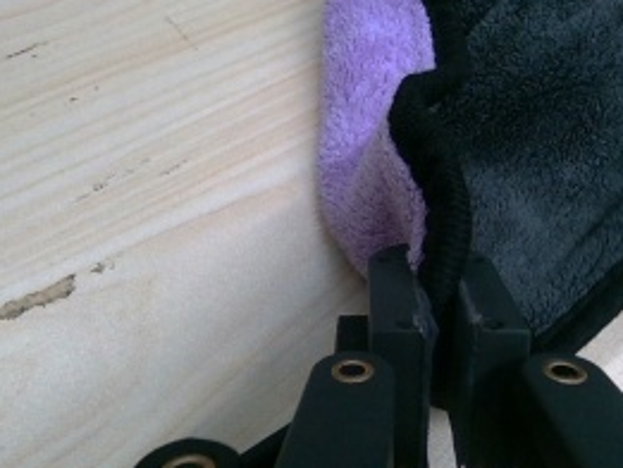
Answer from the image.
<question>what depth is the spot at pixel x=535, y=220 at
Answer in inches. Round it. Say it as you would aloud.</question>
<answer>Five inches.</answer>
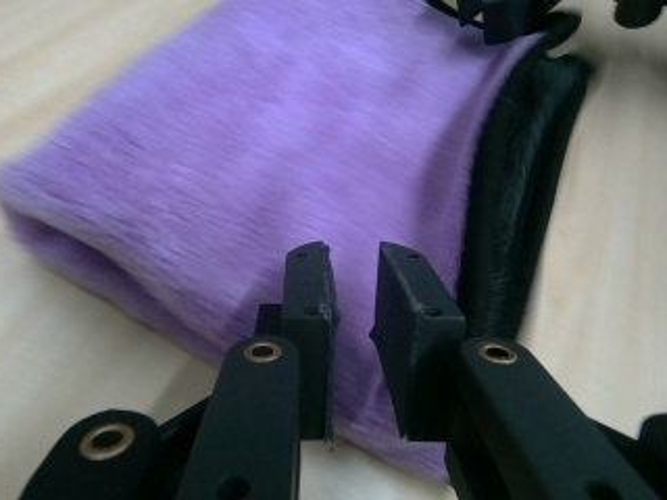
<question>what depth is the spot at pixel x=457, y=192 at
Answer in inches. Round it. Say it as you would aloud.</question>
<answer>Seven inches.</answer>
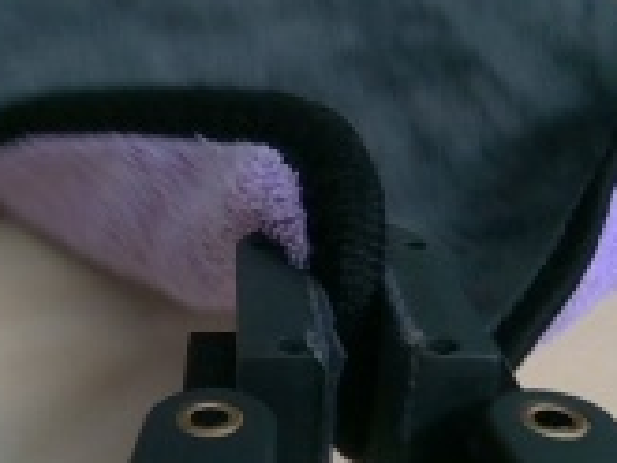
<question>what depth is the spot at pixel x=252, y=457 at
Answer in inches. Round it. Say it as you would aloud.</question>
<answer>Three inches.</answer>
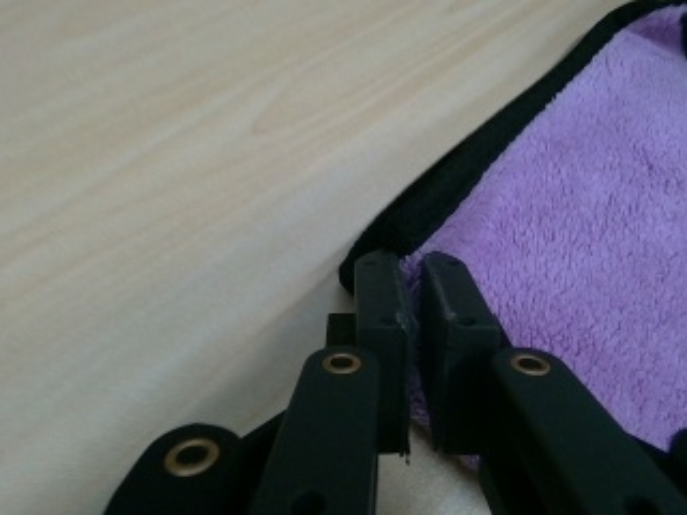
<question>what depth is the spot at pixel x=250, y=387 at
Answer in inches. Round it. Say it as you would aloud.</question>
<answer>Four inches.</answer>
